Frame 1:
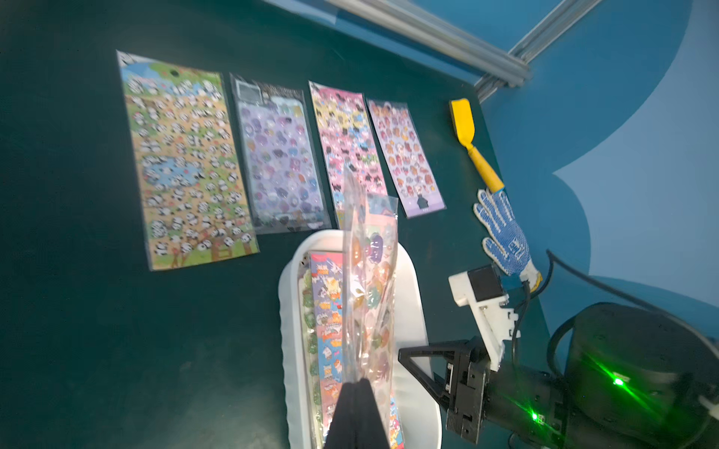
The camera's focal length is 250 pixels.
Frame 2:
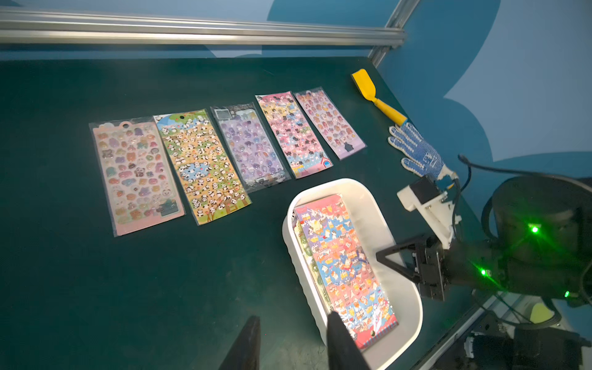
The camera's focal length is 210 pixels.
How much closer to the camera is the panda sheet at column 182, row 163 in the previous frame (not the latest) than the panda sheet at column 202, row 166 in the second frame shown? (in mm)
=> 110 mm.
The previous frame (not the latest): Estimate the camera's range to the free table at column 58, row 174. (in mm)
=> 219 mm.
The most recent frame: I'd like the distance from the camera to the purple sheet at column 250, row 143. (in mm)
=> 425 mm.
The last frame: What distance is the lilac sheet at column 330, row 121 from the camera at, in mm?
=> 522 mm.
